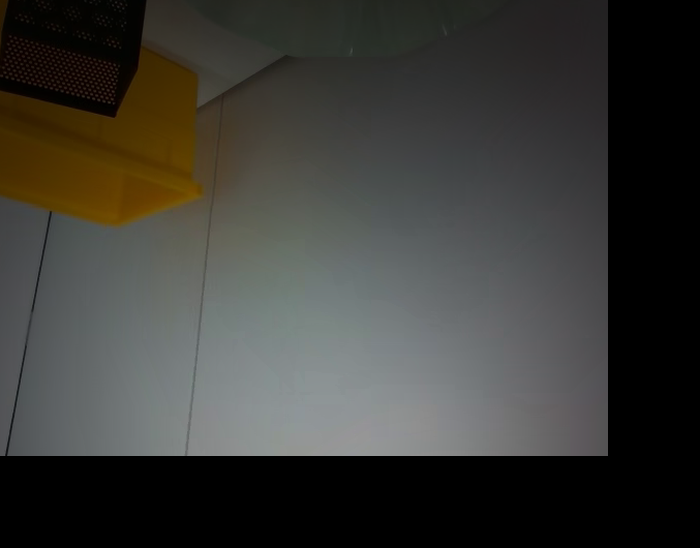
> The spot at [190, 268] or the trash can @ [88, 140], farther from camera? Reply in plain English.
Comparing the trash can @ [88, 140] and the spot at [190, 268], the more distant object is the spot at [190, 268].
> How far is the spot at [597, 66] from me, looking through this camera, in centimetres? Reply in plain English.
The image puts the spot at [597, 66] at a depth of 33.1 cm.
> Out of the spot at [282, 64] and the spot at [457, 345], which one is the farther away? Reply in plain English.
Seen from the camera, of the spot at [282, 64] and the spot at [457, 345] the further one is the spot at [282, 64].
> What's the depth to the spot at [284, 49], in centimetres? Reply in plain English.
From the viewpoint of this photo, the spot at [284, 49] is 42.3 cm away.
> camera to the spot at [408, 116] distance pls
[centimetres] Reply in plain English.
The spot at [408, 116] is at a depth of 42.2 cm.
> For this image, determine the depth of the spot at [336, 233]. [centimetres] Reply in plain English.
The depth of the spot at [336, 233] is 44.6 cm.
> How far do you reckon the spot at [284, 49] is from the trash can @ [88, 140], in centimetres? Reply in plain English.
Measured in 3D, the distance from the spot at [284, 49] to the trash can @ [88, 140] is 16.3 cm.
